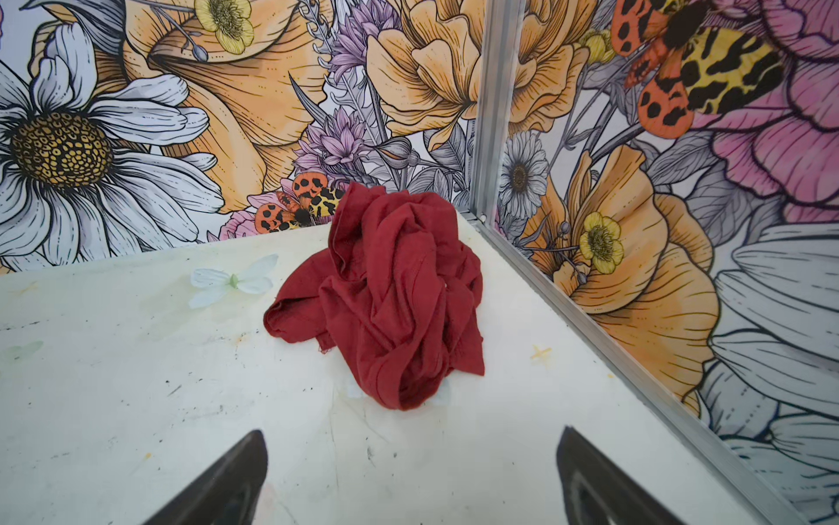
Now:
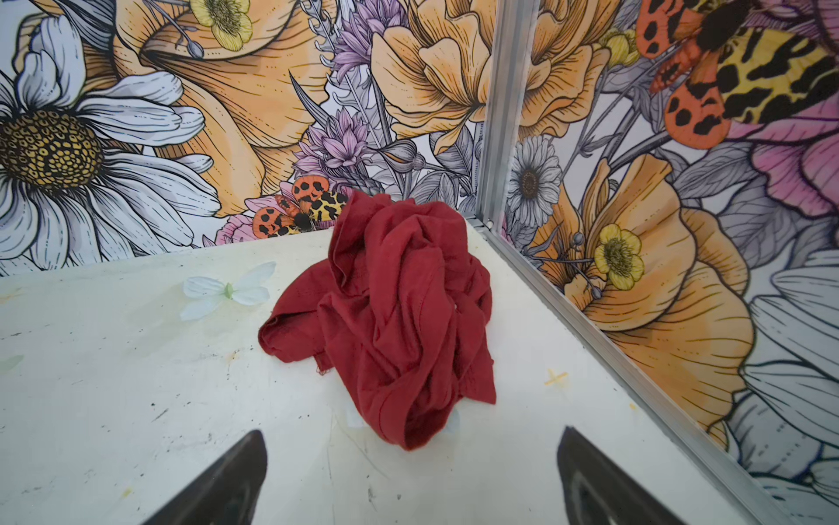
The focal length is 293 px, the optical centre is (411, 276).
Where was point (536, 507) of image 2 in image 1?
[519, 461]
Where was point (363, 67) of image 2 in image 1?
[359, 68]
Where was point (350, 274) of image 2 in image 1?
[349, 260]
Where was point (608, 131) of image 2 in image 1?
[589, 125]
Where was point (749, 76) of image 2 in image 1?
[708, 71]
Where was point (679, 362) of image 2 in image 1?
[656, 338]
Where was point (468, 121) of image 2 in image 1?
[460, 118]
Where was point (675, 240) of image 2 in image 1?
[650, 224]
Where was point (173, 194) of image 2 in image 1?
[179, 192]
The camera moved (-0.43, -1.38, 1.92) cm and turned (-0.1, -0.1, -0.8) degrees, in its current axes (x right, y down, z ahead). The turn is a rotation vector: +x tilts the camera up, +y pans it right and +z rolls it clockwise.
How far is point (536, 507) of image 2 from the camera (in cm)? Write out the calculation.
In image 1: (519, 461)
Lens distortion: small, but non-square pixels can throw off triangulation
Estimated depth ≈ 17.4 cm
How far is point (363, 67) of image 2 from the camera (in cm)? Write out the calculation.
In image 1: (359, 68)
Lens distortion: small, but non-square pixels can throw off triangulation
Estimated depth ≈ 37.8 cm
